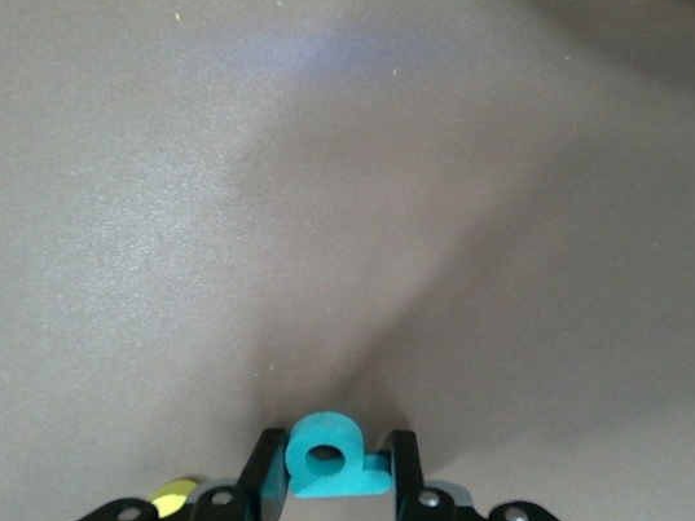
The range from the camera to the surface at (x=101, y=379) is 155mm.
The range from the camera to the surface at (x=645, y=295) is 144mm.
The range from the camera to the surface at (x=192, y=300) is 150mm.
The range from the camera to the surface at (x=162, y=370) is 154mm.
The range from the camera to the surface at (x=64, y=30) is 138mm.
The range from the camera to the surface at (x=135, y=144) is 142mm.
